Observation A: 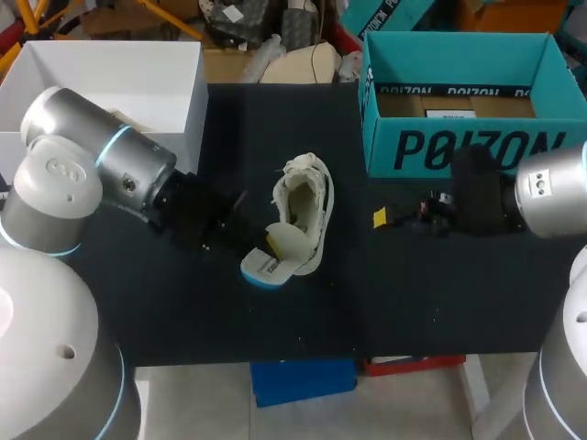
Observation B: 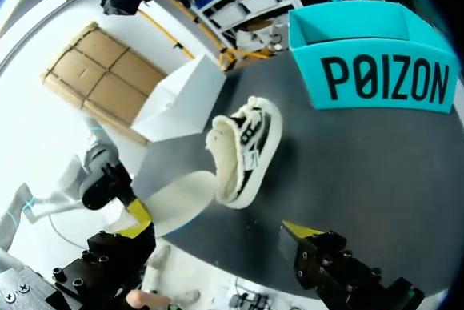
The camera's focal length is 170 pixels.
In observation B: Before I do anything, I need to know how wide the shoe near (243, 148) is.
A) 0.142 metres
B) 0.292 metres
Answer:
A
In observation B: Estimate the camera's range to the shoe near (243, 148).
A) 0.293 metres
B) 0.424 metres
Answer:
A
